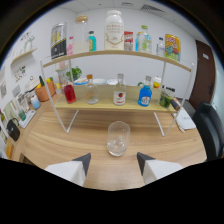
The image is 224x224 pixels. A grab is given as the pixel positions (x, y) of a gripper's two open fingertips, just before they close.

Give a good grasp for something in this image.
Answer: [[105, 134], [132, 137]]

